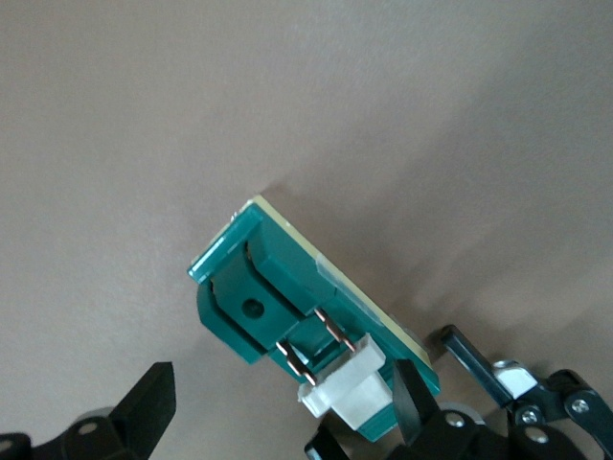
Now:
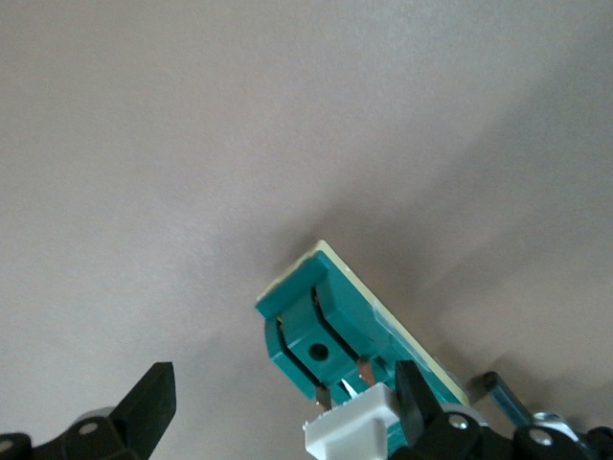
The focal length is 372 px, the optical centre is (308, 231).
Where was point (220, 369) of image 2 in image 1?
[165, 348]
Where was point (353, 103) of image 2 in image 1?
[279, 40]
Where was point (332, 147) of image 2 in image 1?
[261, 91]
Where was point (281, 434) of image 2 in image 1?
[237, 413]
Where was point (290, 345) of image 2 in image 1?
[222, 305]
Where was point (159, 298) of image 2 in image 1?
[90, 276]
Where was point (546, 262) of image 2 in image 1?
[496, 201]
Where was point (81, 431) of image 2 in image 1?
on the gripper
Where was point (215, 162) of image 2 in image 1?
[135, 118]
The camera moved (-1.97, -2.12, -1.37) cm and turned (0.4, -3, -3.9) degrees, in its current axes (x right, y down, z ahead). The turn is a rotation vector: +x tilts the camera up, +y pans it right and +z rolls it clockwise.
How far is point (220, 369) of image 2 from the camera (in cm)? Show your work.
Same point in image 1: (165, 348)
Lens distortion: small
Without the rotation = (165, 348) rotated by (-0.4, 3, 3.9) degrees = (179, 339)
Disparity in x = 179 - 220 = -41 px
Pixels from centre = 179 - 308 = -129 px
Depth = (focal length * move right - pixels from centre * move ahead) / disparity = (372 * (-1.97) - (-129) * (-1.37)) / (-41) = (-732.84 - 176.73) / (-41) = -909.57 / (-41) = 22.2 cm
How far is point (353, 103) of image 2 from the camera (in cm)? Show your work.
Same point in image 1: (279, 40)
Lens distortion: small
Without the rotation = (279, 40) rotated by (-0.4, 3, 3.9) degrees = (311, 43)
Disparity in y = 43 - 103 = -60 px
Pixels from centre = 43 - 231 = -188 px
Depth = (focal length * move down - pixels from centre * move ahead) / disparity = (372 * (-2.12) - (-188) * (-1.37)) / (-60) = (-788.64 - 257.56) / (-60) = -1046.2 / (-60) = 17.4 cm
